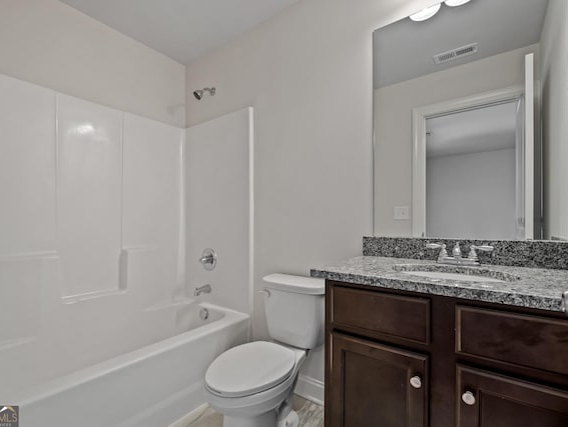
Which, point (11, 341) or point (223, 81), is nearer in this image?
point (11, 341)

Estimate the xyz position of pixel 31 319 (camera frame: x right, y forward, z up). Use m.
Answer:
(-1.47, 1.64, -0.62)

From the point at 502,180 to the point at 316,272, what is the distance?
916mm

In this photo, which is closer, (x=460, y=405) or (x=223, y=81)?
(x=460, y=405)

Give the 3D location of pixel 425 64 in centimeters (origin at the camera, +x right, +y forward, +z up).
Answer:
(71, 149, 75)

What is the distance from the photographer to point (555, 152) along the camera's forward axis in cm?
118

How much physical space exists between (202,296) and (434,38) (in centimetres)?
228

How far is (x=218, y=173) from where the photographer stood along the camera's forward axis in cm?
230

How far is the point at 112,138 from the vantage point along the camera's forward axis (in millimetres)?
2064

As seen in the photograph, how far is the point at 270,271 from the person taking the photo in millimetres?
2015

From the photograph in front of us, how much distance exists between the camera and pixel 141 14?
77.9 inches

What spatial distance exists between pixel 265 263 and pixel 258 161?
72cm

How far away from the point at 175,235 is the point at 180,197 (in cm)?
33

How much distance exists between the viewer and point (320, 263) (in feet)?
5.91

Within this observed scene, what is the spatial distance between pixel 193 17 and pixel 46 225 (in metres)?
1.68

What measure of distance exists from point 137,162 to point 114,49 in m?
0.86

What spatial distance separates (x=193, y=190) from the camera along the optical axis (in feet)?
8.13

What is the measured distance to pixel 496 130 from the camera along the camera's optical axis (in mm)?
1307

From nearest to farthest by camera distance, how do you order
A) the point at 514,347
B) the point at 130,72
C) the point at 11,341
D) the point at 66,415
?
1. the point at 514,347
2. the point at 66,415
3. the point at 11,341
4. the point at 130,72

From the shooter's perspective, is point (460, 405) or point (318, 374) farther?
point (318, 374)

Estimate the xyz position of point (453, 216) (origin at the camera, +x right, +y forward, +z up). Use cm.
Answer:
(79, 138, -1)

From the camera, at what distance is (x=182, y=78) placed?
2.64 meters

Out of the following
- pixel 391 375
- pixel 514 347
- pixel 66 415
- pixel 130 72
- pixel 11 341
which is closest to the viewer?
pixel 514 347
